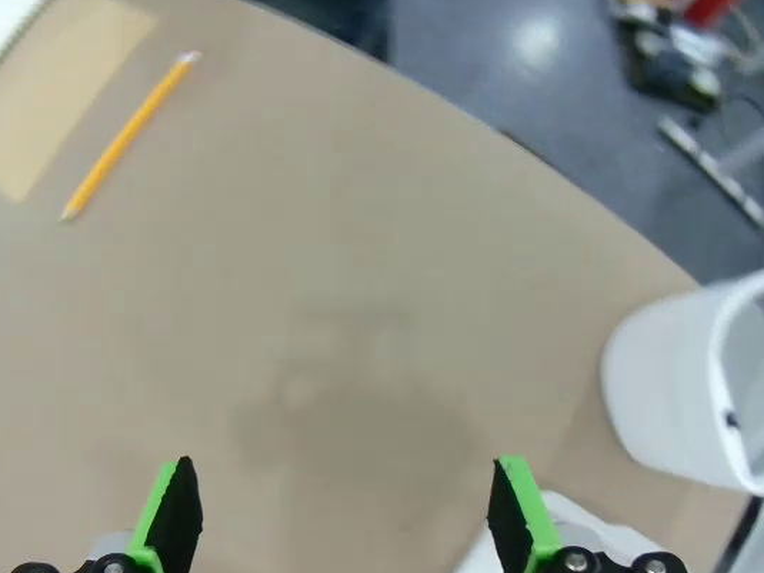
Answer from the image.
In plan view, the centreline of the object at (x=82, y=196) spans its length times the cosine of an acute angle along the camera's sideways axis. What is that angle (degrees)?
about 57 deg
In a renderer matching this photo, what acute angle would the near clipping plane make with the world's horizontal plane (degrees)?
about 11 deg
